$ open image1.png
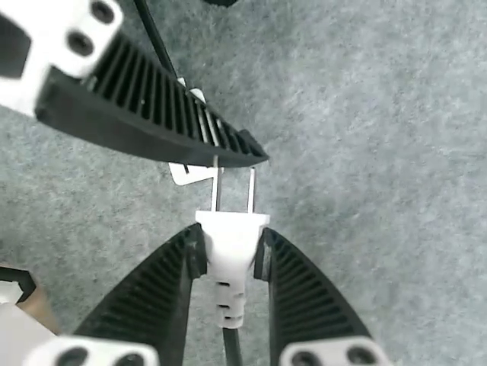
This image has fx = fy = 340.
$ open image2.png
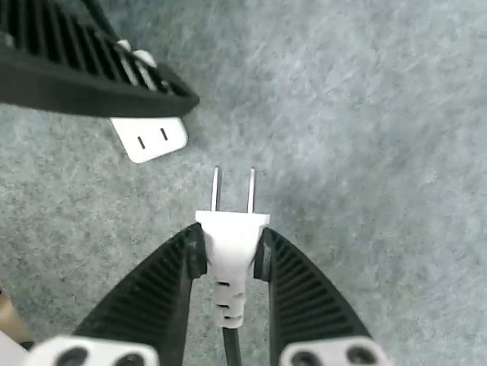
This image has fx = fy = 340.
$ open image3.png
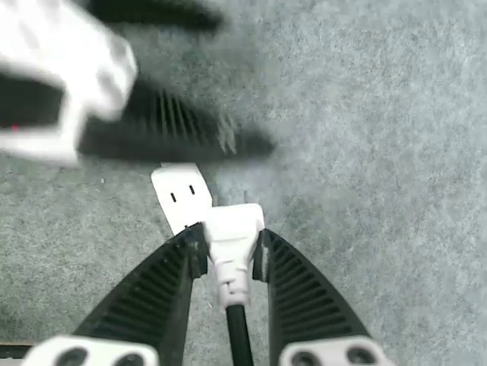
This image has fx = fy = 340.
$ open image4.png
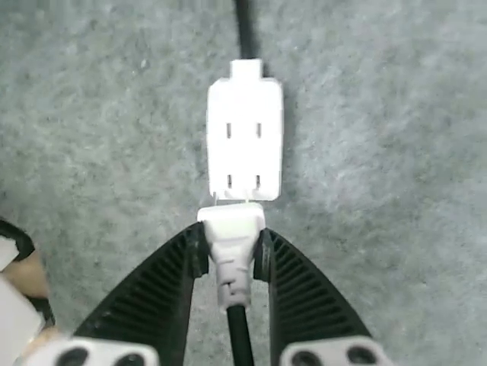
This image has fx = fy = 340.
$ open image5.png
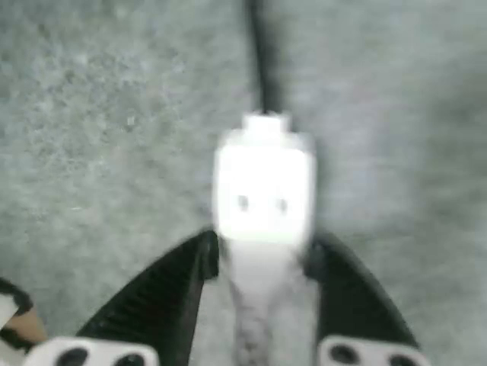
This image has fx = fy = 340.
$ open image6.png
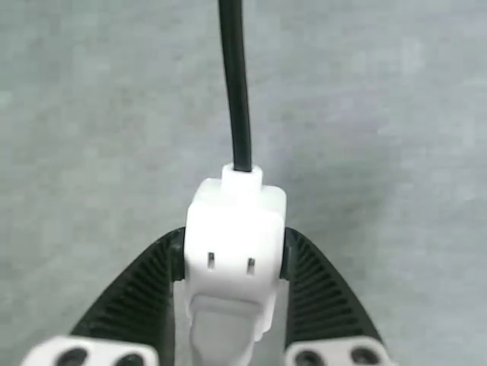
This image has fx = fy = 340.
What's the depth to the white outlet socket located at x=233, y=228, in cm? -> It's 11.3 cm away.
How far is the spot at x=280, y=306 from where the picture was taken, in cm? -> The spot at x=280, y=306 sits about 24.3 cm away.
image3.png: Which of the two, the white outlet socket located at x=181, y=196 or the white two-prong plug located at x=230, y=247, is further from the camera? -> Farther: the white outlet socket
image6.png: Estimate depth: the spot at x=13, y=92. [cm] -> 16.4 cm from the camera.
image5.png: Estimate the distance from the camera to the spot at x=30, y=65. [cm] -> About 11.4 cm.
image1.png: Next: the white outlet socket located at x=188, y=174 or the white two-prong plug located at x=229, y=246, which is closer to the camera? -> That would be the white two-prong plug.
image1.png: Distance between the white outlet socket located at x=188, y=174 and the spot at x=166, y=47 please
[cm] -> Just about 7.1 cm.
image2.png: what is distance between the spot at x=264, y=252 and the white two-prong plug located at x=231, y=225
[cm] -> roughly 1.4 cm
